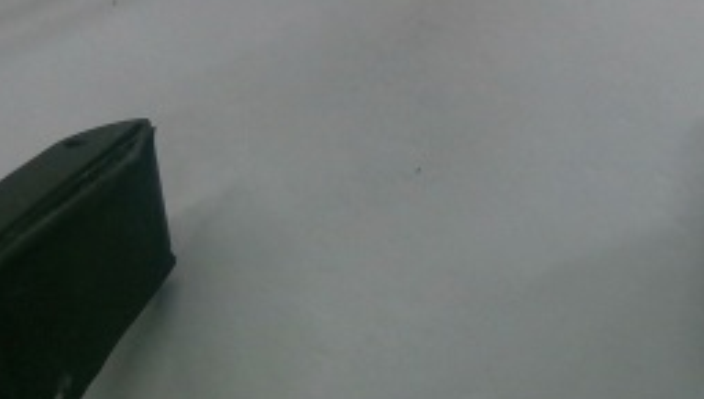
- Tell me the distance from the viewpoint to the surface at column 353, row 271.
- 10.6 cm
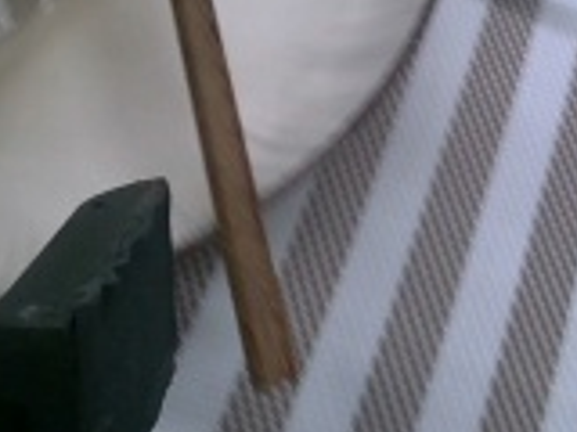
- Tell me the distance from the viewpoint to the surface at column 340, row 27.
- 15.1 cm
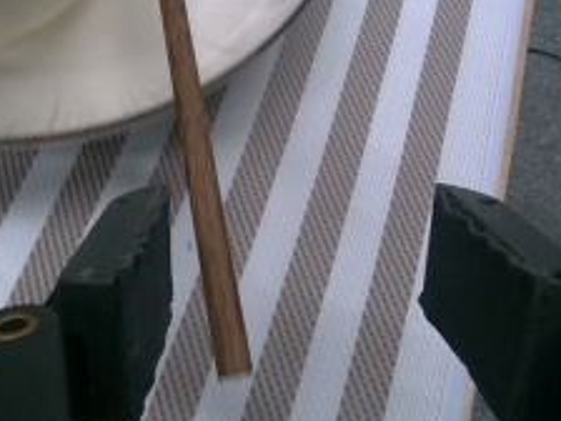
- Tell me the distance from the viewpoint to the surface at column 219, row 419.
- 13.6 cm
